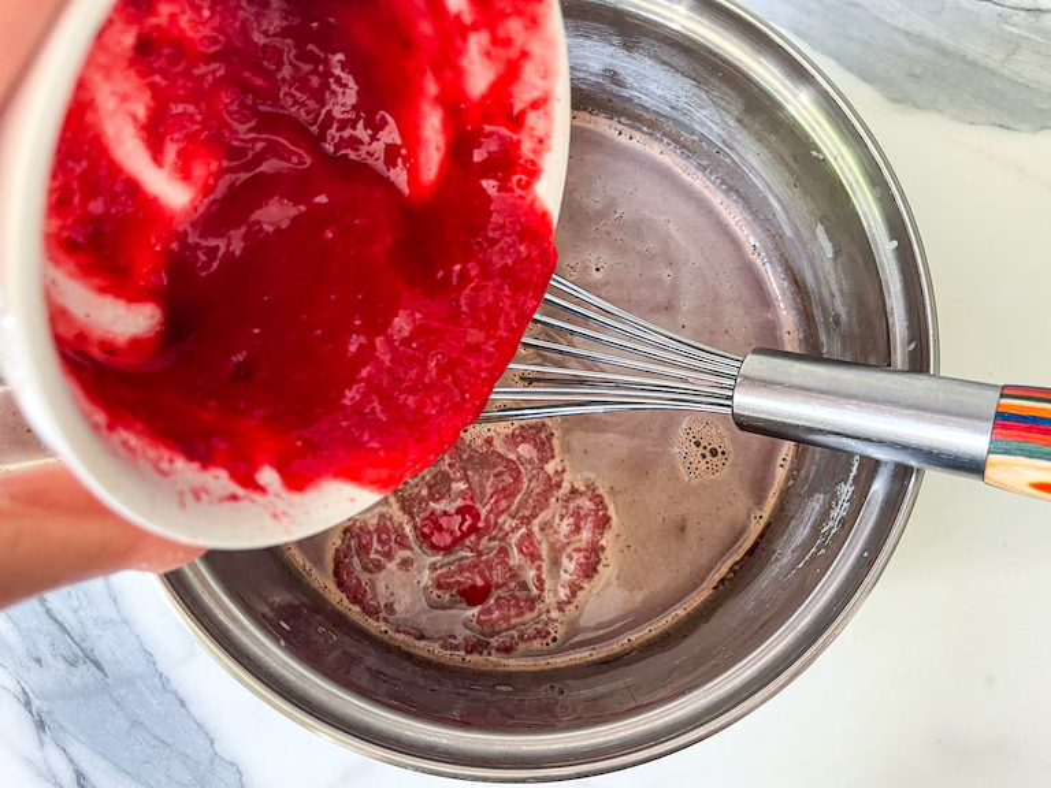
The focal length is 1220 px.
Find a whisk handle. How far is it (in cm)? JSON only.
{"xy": [871, 412], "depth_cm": 31.3}
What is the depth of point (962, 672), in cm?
40.5
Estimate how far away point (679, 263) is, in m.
0.429
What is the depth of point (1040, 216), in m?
0.409
